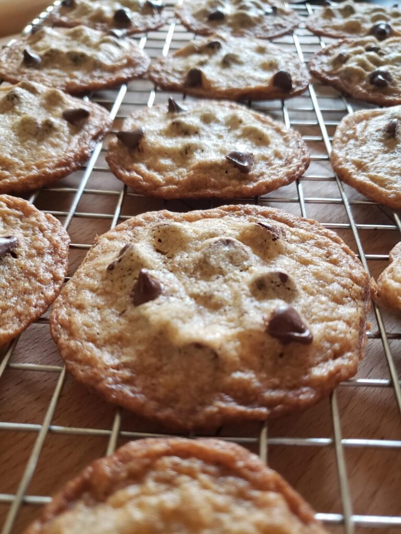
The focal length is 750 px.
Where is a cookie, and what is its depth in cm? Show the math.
Location: (215, 314)
Edges: (50, 323), (366, 306)
Size in the image = sqrt((366 - 50)^2 + (323 - 306)^2) = 316 px
Actual size: about 7.4 cm
Distance = focal length * actual size / size in the image = 750 * 7.4 / 316 = 17.6 cm
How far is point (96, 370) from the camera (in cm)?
16.8
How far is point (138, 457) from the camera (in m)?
0.149
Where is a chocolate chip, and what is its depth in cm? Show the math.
Location: (289, 326)
Edges: (271, 314), (311, 342)
Size in the image = sqrt((311 - 271)^2 + (342 - 314)^2) = 49 px
Actual size: about 1.1 cm
Distance = focal length * actual size / size in the image = 750 * 1.1 / 49 = 16.8 cm
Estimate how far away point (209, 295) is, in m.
0.178
